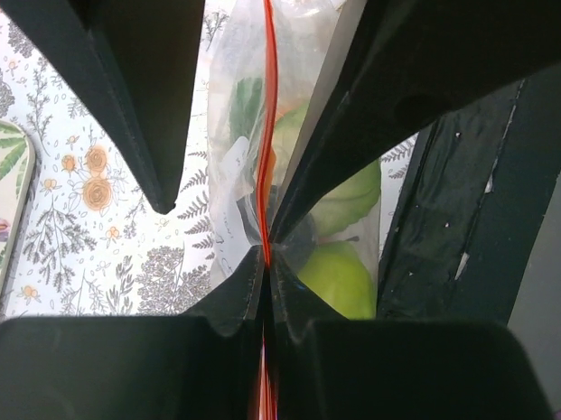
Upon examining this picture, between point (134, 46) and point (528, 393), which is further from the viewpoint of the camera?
point (134, 46)

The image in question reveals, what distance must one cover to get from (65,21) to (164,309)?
1.278 feet

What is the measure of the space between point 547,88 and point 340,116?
382mm

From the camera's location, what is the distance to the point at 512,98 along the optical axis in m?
0.35

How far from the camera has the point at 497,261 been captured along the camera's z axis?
0.34 m

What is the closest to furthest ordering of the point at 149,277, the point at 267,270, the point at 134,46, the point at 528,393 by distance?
1. the point at 528,393
2. the point at 134,46
3. the point at 267,270
4. the point at 149,277

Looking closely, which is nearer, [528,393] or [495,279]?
[528,393]

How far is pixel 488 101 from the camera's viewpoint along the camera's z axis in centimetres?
35.1

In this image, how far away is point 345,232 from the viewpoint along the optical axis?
0.21 metres

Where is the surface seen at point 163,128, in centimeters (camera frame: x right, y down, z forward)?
(-2.9, -2.0, 8.7)

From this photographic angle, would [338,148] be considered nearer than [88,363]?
No

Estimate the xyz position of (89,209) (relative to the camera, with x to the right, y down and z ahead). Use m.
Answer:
(-0.231, -0.001, 0.420)

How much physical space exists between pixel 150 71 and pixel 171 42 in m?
0.01

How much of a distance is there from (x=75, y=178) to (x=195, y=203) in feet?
0.53

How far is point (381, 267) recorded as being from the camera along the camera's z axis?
365 millimetres

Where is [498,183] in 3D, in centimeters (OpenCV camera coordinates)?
(21.1, -2.5, 34.7)

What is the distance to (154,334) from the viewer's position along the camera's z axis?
32 mm

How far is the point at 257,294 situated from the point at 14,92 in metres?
0.51

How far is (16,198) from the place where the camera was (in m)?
0.43

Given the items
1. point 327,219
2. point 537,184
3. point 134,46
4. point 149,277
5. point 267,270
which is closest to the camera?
point 134,46

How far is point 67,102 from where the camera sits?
0.43m

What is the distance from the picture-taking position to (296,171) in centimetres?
8.8

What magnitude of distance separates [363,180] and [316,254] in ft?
0.17
